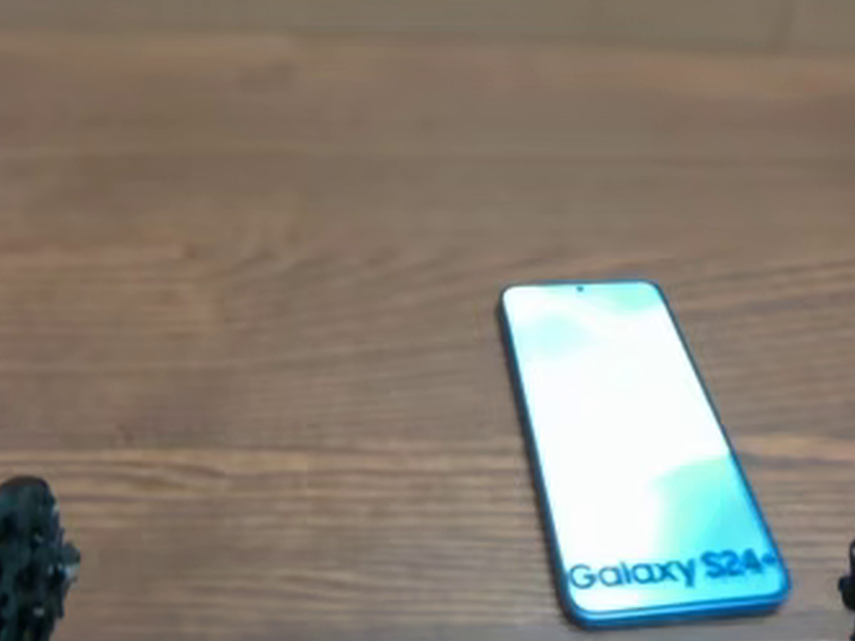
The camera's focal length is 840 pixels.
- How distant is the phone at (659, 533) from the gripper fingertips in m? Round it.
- approx 0.21 metres
